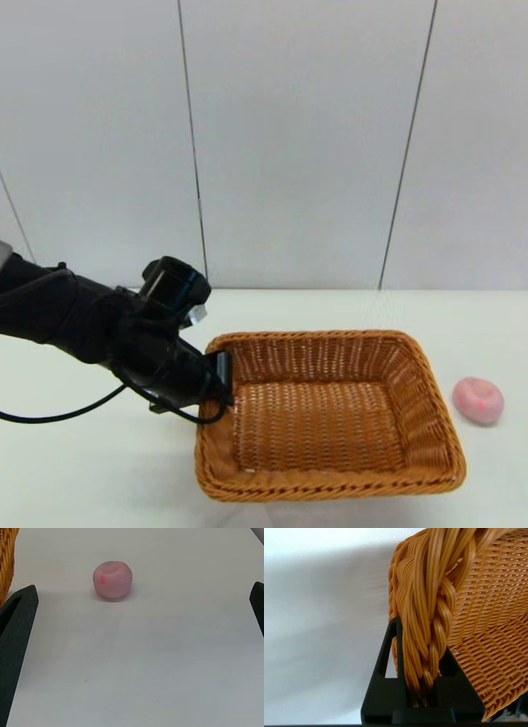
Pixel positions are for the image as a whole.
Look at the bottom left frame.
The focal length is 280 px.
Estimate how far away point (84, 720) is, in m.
0.283
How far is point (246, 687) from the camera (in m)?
0.307
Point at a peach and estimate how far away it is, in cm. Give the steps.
Position in the image: (112, 579)
Edges: (112, 561), (112, 601)
Apparent size = 601 − 561 = 40 px
Real size ≈ 5.9 cm
Distance from the camera = focal length × real size / apparent size = 280 × 5.9 / 40 = 41.3 cm
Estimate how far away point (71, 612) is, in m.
0.414
